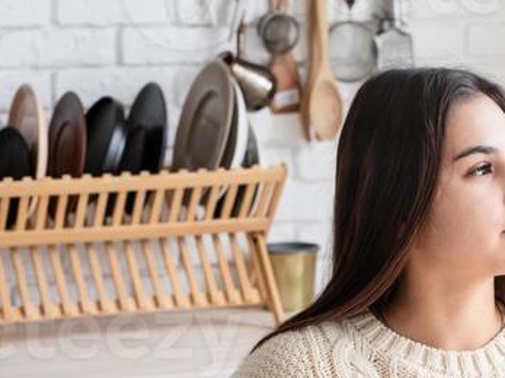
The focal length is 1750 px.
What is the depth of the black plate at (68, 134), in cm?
298.6
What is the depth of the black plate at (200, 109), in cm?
315.8
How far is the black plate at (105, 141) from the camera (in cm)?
302.7
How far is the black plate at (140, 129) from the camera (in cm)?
304.5
